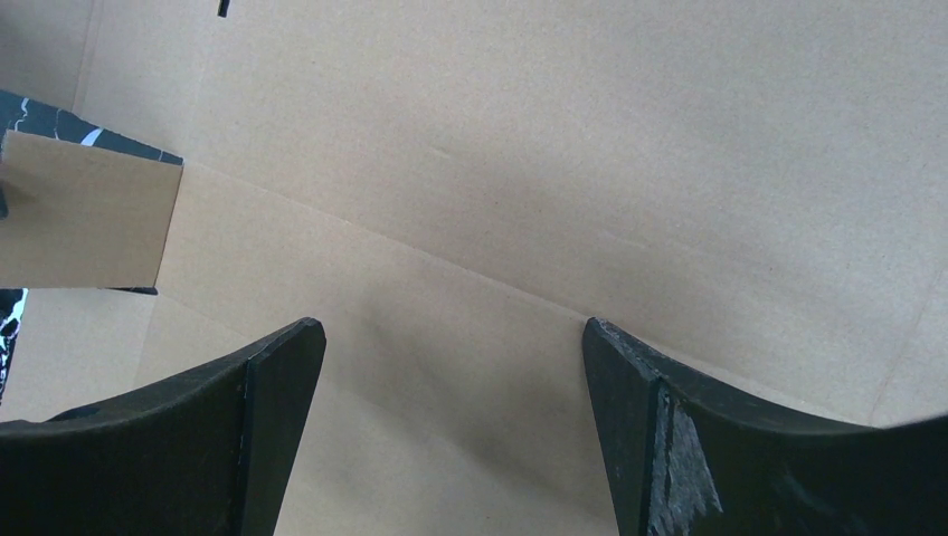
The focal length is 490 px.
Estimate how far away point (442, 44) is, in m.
0.167
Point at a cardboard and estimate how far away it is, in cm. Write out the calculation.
Pixel: (89, 195)
Edges: (66, 286), (94, 147)
Size in pixels = √((94 − 66)² + (286 − 147)²) = 142 px
Physical size ≈ 5.3 cm
Distance from the camera = focal length × physical size ÷ size in pixels = 490 × 5.3 ÷ 142 = 18.3 cm
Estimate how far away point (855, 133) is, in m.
0.131
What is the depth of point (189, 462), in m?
0.080
